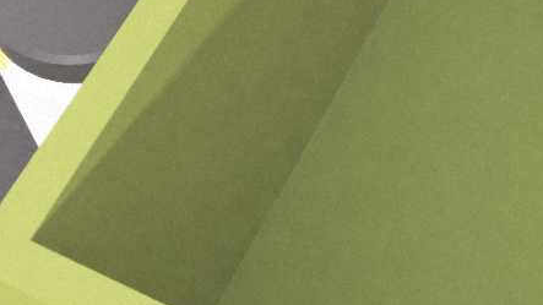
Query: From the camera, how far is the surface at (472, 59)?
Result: The camera is 46.9 cm from the surface at (472, 59).
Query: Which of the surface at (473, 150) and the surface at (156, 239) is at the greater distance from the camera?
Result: My answer is the surface at (473, 150).
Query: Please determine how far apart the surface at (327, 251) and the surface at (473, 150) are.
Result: It's about 7.1 cm.
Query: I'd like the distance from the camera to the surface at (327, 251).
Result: It's 43.4 cm away.
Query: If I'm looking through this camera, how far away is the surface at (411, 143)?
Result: Its depth is about 45.3 cm.
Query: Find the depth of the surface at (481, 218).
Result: About 43.6 cm from the camera.
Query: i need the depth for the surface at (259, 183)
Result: Roughly 41.3 cm.
